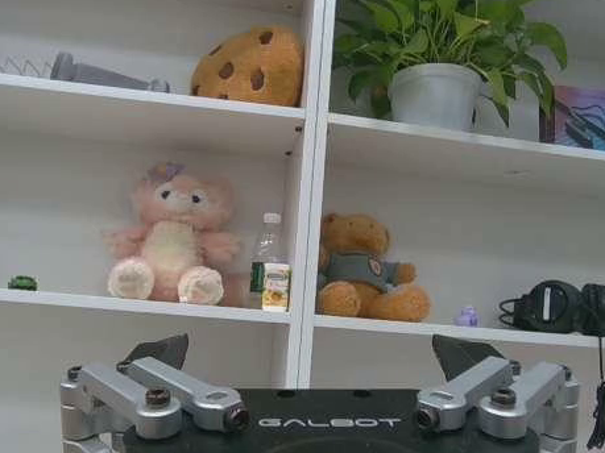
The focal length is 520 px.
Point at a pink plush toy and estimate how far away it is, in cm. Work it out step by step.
Pixel: (170, 256)
Edges: (129, 229), (236, 238)
Span in pixels = √((236 − 129)² + (238 − 229)²) = 107 px
Real span ≈ 19.5 cm
Distance = focal length × real span / span in pixels = 520 × 19.5 / 107 = 94.8 cm
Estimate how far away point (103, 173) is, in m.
1.057
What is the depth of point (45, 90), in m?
0.834
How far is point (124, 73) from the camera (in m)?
1.100
